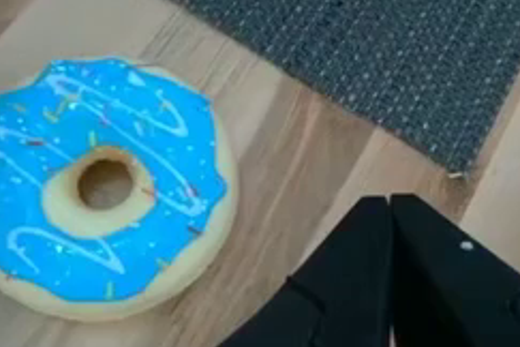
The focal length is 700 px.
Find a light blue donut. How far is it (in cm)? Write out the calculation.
Position in the image: (95, 103)
Edge pixels: (51, 291), (141, 71)
Size in the image = sqrt((141 - 51)^2 + (291 - 71)^2) = 238 px
Physical size: about 7.3 cm
Distance = focal length * physical size / size in the image = 700 * 7.3 / 238 = 21.5 cm
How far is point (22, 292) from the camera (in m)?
0.200
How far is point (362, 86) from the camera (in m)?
0.280
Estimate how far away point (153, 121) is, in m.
0.221
